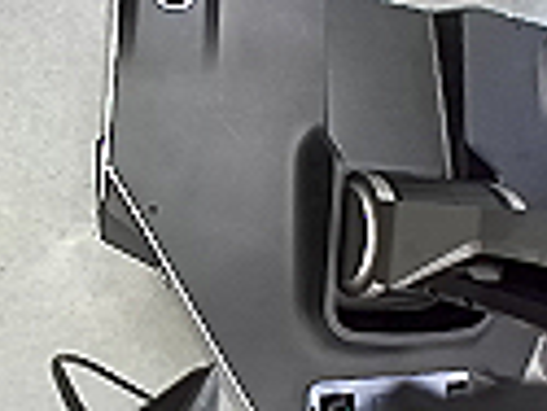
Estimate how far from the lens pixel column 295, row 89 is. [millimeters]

Roughly 438mm

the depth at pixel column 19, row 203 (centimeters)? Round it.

Roughly 65cm

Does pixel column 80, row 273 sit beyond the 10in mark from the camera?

Yes

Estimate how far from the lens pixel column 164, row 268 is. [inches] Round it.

Roughly 17in

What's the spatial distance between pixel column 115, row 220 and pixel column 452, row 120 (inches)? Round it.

Roughly 17in

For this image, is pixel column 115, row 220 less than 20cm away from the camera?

No

